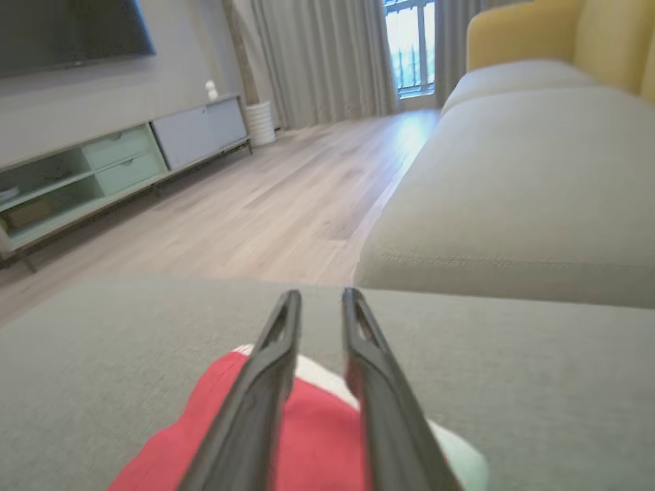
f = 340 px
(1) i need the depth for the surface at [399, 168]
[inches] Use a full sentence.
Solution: Relative to the camera, the surface at [399, 168] sits at a depth of 73.6 in.
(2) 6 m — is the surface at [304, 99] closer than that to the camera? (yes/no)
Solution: Yes.
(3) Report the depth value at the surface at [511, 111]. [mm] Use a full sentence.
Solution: From the lens, the surface at [511, 111] is about 908 mm away.
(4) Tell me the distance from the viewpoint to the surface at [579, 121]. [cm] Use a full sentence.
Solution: The surface at [579, 121] has a depth from the camera of 71.6 cm.
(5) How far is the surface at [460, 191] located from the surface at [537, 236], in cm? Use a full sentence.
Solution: In the real scene, the surface at [460, 191] and the surface at [537, 236] are separated by 14.7 cm, point to point.
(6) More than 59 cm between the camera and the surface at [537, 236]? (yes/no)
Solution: No.
